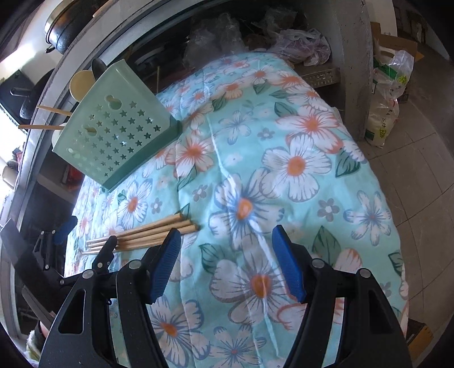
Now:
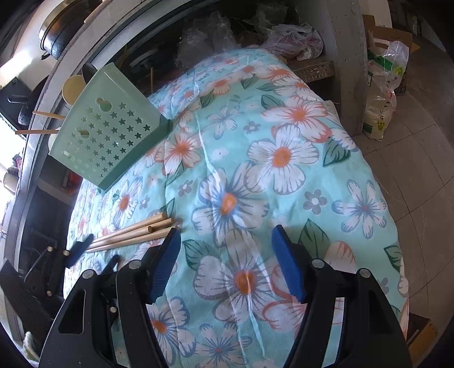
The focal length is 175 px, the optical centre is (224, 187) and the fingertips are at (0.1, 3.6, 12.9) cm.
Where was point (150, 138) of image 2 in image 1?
[159, 139]
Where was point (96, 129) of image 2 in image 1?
[104, 127]
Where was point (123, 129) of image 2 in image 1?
[132, 128]
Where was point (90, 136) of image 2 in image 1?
[97, 134]
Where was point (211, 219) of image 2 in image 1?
[228, 224]
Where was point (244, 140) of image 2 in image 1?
[259, 147]
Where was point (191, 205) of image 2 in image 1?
[206, 210]
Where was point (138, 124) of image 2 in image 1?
[148, 124]
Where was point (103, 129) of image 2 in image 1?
[111, 127]
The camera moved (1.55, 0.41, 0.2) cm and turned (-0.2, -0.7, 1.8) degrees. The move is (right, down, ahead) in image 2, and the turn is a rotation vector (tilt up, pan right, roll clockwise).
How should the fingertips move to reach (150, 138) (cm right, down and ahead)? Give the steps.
Same point in image 1: (159, 139)
Lens distortion: too large to triangulate
Depth: about 22.4 cm
Right of the camera: about -10.5 cm
Down from the camera: about -6.8 cm
Offset = (right, down, depth) - fingertips = (-10.5, -6.8, 22.4) - (0.1, 3.6, 12.9) = (-10.6, -10.4, 9.5) cm
If I closed now, would that point be between the fingertips? no
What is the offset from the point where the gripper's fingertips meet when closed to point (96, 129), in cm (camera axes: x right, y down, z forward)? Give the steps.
Same point in image 1: (104, 127)
Lens distortion: too large to triangulate
Depth: about 18.5 cm
Right of the camera: about -17.8 cm
Down from the camera: about -8.0 cm
Offset = (right, down, depth) - fingertips = (-17.8, -8.0, 18.5) - (0.1, 3.6, 12.9) = (-17.9, -11.6, 5.6) cm
If I closed now, would that point be between the fingertips? no
